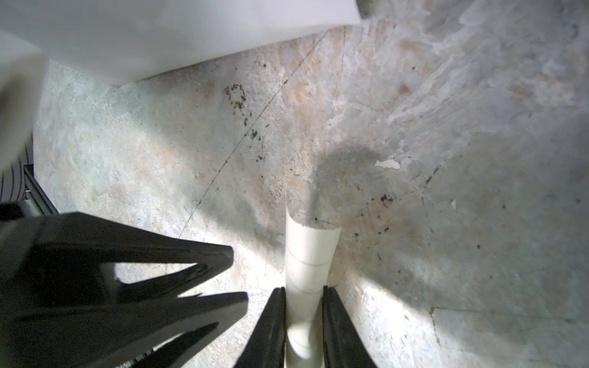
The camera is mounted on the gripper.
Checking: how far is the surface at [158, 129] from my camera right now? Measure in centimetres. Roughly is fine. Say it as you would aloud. nineteen centimetres
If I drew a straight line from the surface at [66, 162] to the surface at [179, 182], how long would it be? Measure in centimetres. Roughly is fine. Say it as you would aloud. twenty-six centimetres
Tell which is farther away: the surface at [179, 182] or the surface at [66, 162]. the surface at [66, 162]
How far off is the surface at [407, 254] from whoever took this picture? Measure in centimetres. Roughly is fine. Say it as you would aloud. ten centimetres
